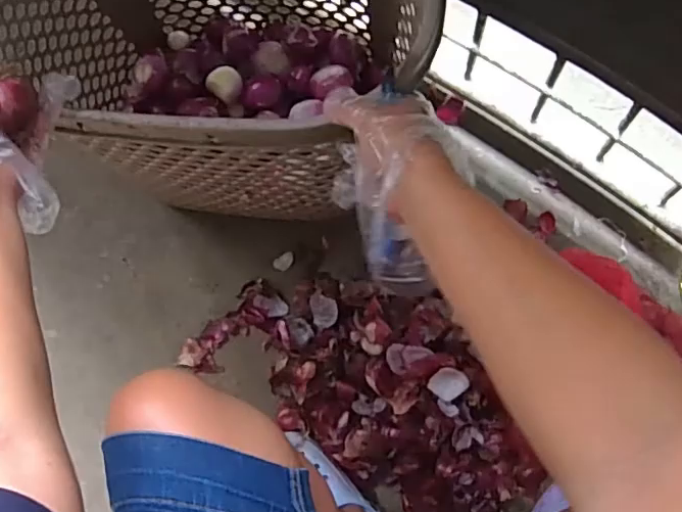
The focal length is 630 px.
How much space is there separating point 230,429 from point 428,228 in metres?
0.201

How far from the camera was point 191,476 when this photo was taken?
1.301 ft

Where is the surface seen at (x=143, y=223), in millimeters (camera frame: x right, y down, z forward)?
(-280, -46, 862)

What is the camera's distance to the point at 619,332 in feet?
0.871

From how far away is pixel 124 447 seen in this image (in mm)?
413

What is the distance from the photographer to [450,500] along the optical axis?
2.452 ft

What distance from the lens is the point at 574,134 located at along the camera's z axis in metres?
0.774

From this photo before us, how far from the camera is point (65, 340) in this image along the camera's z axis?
0.819m

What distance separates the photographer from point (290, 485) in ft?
1.431

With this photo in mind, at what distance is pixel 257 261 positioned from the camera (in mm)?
835

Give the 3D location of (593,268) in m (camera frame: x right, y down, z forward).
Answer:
(0.268, 0.013, 0.628)

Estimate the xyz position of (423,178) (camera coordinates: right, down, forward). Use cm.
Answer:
(4.8, -4.5, 36.4)

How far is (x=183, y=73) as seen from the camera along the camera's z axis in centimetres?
77.2
